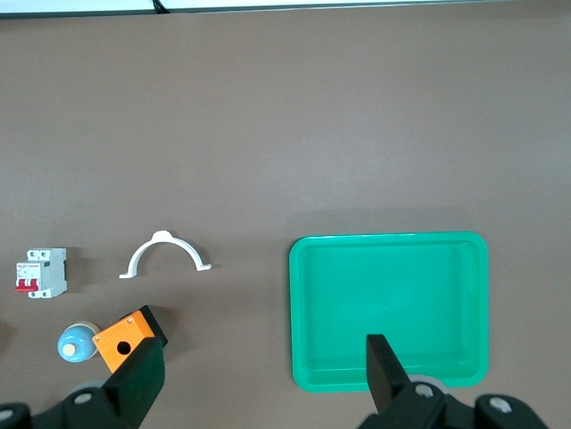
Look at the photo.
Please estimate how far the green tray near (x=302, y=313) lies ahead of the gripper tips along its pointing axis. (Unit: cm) The green tray near (x=302, y=313) is 40.2 cm ahead.
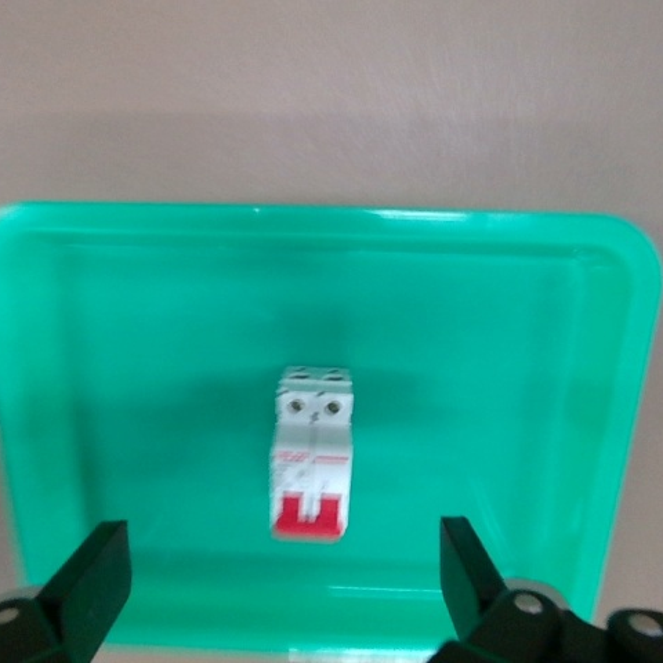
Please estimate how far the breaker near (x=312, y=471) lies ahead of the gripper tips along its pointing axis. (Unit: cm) The breaker near (x=312, y=471) is 8.2 cm ahead.
